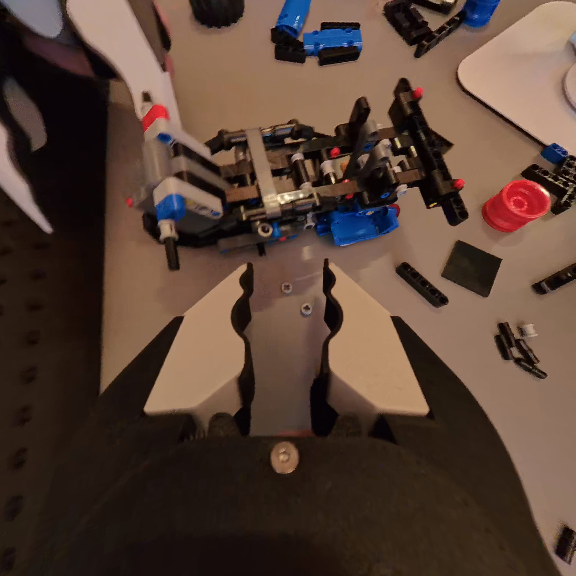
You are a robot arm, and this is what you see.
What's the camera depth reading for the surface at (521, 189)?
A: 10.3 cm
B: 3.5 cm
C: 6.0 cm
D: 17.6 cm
D: 17.6 cm
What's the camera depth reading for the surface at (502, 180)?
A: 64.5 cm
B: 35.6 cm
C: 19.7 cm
C: 19.7 cm
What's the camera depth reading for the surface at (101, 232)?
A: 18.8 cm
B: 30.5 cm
A: 18.8 cm
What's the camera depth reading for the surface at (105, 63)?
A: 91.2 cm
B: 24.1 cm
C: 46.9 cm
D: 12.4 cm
D: 12.4 cm
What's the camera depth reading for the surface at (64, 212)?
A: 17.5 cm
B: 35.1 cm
A: 17.5 cm
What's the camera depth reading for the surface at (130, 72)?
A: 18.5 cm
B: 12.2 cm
B: 12.2 cm
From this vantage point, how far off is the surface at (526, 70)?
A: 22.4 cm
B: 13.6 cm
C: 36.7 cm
A: 22.4 cm
